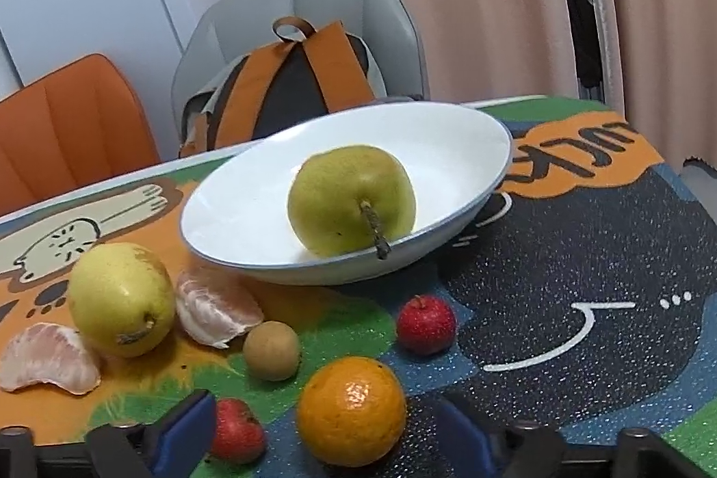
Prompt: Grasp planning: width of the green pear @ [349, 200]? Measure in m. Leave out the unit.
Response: 0.058

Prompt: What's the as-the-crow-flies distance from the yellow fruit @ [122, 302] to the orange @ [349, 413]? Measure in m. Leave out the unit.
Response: 0.131

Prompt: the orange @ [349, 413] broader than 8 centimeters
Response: no

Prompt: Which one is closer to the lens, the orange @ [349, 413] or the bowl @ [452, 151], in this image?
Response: orange

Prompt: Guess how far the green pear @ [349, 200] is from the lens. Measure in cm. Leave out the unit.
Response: 21.3

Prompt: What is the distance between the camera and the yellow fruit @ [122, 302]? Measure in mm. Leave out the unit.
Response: 232

